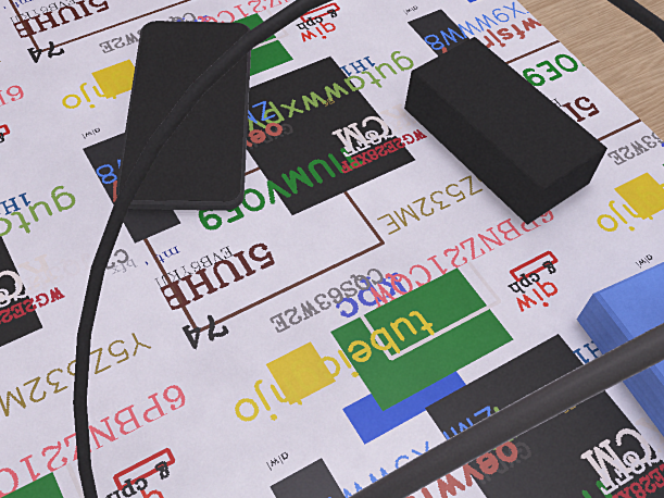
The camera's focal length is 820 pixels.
Operator: what depth is the phone @ column 205, row 135 at
Measure in meters.
Robot: I'd estimate 0.516 meters.
Operator: what depth is the box @ column 502, row 128 at
Measure in meters.
Robot: I'd estimate 0.495 meters.
Operator: what depth is point column 636, row 226 at
Measure in meters.
Robot: I'd estimate 0.506 meters.
Operator: what depth is point column 554, row 119 at
Measure in meters.
Robot: I'd estimate 0.502 meters.
Operator: what depth is point column 483, row 99 at
Measure in meters.
Robot: I'd estimate 0.508 meters.
Operator: what depth is point column 273, row 288 at
Measure in meters.
Robot: I'd estimate 0.467 meters.
Operator: how far is it the box @ column 502, row 128 to the phone @ column 205, row 135
Measure in meters.
Robot: 0.183 meters or so.
Operator: Let me know the depth of point column 543, row 206. Measure in meters.
Robot: It's roughly 0.495 meters from the lens.
